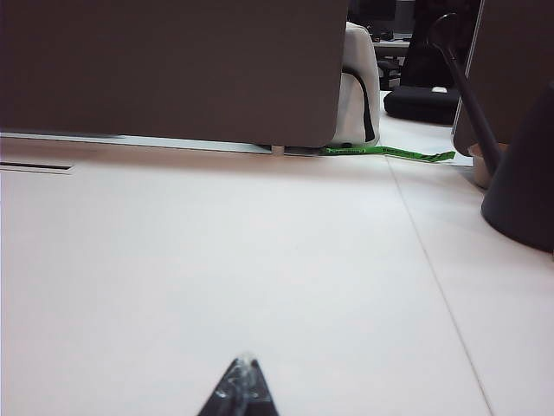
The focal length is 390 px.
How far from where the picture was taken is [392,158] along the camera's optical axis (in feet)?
2.390

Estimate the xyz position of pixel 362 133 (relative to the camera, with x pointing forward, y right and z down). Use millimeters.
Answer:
(742, 151, -137)

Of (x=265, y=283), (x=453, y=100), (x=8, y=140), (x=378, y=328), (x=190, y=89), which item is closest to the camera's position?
(x=378, y=328)

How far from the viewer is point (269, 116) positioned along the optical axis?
68.2cm

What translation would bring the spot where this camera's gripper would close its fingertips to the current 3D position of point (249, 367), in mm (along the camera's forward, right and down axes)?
(198, -15, 83)

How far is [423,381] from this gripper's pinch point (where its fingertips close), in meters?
0.240

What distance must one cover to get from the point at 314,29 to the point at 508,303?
1.529 feet

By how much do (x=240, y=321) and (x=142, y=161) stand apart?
1.394 feet

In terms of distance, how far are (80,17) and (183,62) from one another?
17.3 centimetres

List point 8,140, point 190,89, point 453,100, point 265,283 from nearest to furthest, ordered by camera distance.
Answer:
point 265,283
point 190,89
point 8,140
point 453,100

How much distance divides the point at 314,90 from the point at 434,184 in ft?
0.805

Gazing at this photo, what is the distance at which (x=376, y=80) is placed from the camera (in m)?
0.726

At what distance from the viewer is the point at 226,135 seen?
0.706 m

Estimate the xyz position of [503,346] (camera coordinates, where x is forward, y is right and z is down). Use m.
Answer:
(0.322, 0.180, 0.113)

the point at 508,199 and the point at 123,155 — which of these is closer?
the point at 508,199

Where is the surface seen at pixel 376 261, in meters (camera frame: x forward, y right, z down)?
(0.424, 0.102, 0.059)

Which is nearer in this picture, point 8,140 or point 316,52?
point 316,52

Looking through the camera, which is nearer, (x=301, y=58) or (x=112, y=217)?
(x=112, y=217)

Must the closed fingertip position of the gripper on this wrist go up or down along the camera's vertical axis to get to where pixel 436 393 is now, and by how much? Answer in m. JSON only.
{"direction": "down", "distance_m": 0.095}

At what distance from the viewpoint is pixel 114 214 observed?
0.499 m

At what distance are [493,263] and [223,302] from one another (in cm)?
29.2

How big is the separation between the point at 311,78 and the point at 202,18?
194 mm

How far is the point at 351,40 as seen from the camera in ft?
2.223

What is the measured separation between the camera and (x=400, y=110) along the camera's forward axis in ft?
3.302

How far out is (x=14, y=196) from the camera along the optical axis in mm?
536

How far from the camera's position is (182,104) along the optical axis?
0.686 m

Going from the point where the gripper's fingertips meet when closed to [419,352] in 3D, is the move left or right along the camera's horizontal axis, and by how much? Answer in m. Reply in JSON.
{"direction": "right", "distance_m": 0.118}
